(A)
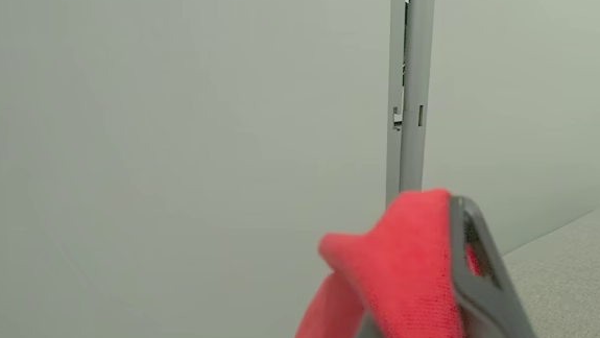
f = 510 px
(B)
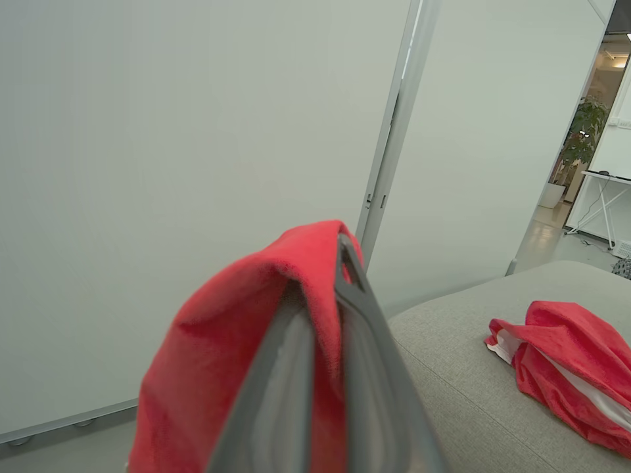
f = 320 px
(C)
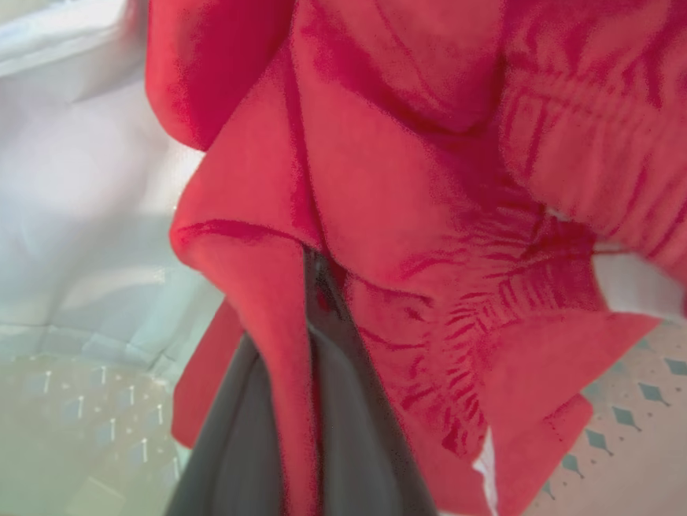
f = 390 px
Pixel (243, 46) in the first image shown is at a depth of 62.3 centimeters.
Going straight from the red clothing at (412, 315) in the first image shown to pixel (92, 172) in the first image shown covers 55.0 centimeters.
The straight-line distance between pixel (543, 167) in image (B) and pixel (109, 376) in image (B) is 151.5 centimeters.
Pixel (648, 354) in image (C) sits 15.8 centimeters from the camera.
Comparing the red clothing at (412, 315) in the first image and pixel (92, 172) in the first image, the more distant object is pixel (92, 172) in the first image.
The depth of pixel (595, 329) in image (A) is 44.5 centimeters.
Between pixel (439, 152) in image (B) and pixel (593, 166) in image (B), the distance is 356.8 centimeters.
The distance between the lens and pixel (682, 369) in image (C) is 14.8 centimeters.
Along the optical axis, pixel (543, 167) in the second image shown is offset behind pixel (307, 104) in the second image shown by 64.6 centimeters.
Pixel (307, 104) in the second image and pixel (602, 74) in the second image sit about 450.4 centimeters from each other.
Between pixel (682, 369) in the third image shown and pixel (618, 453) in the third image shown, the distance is 3.7 centimeters.
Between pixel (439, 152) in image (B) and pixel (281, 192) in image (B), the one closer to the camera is pixel (281, 192) in image (B).
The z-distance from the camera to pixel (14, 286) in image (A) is 56.3 centimeters.
